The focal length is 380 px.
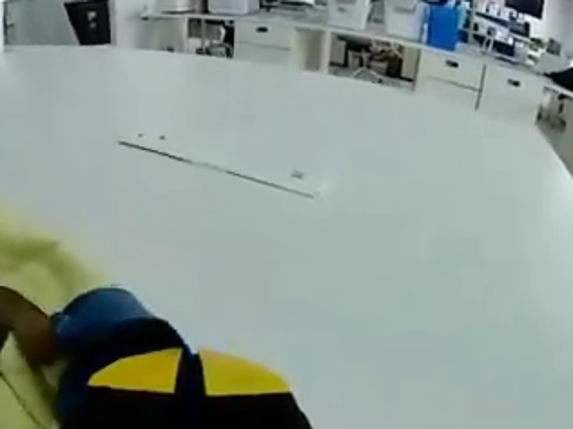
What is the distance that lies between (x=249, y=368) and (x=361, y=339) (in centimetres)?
18.4

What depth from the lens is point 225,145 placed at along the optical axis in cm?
51.0

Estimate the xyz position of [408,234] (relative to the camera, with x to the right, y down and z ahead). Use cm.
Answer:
(13.0, 2.3, 38.8)

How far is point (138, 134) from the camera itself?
510mm

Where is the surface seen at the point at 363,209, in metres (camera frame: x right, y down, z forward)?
(0.086, -0.005, 0.418)

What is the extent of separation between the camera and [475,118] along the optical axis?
798 millimetres

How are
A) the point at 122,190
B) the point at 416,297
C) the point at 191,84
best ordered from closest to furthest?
the point at 416,297 < the point at 122,190 < the point at 191,84

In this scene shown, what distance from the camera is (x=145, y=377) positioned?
0.091 meters

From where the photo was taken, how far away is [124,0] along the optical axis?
2.294 metres

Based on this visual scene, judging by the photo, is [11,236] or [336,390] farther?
[336,390]

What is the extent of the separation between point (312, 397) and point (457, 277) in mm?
190

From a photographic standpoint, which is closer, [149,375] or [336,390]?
[149,375]

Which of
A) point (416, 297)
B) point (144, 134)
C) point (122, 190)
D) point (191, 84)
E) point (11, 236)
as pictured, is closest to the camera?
point (11, 236)

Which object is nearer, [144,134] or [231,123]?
[144,134]

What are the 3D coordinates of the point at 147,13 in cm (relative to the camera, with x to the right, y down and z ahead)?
(-95.1, -147.3, 236.5)

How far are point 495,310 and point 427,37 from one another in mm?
2149

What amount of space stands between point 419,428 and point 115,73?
3.033 feet

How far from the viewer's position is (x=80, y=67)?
2.839ft

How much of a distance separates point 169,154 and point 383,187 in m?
0.276

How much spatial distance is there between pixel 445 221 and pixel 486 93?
1.895 m

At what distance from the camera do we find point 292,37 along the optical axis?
2132 millimetres

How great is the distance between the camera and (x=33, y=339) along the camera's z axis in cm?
14.8

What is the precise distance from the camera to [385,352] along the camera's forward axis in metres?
0.261
